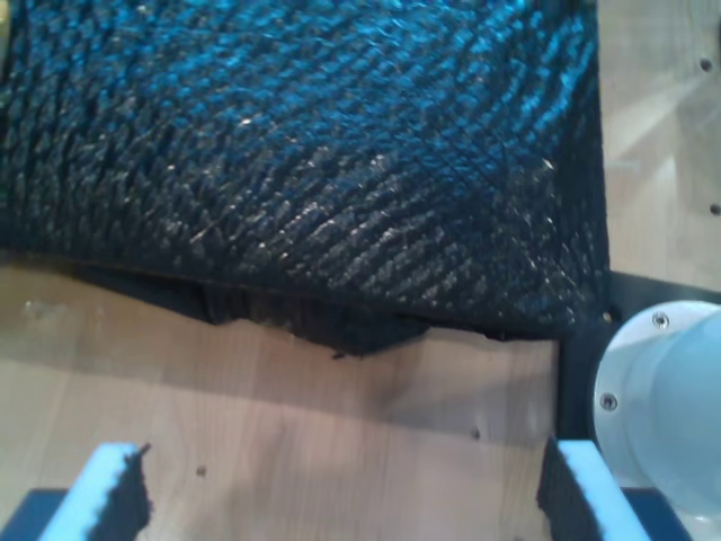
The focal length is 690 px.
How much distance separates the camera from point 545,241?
10.76 inches

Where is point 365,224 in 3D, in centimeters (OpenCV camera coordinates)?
(0.1, -2.0, 26.4)

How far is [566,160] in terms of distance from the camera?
288mm

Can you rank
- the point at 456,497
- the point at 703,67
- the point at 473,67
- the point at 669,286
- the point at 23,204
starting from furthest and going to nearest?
the point at 703,67 > the point at 669,286 > the point at 456,497 > the point at 473,67 > the point at 23,204

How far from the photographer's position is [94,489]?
0.110m

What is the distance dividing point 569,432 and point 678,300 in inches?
3.87

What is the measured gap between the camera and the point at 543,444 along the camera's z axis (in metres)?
0.344

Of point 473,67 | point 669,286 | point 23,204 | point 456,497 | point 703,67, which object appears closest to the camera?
point 23,204

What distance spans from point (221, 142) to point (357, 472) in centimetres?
16.6

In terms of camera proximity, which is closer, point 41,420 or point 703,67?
point 41,420

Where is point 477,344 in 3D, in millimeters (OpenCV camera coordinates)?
(59, 35, 355)

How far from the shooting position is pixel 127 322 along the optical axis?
334 millimetres

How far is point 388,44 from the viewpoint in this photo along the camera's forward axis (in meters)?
0.293

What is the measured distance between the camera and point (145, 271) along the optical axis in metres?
0.261

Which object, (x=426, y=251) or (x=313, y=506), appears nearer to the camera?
(x=426, y=251)

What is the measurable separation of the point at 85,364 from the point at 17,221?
91 mm

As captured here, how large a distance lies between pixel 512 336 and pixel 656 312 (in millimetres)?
119

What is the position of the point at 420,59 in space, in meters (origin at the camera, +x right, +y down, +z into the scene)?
(0.025, -0.092, 0.293)

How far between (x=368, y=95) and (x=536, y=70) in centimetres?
7.8

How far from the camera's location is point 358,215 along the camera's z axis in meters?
0.264

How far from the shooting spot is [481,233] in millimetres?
268

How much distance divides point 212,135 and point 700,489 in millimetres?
241

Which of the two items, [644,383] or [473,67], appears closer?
[473,67]
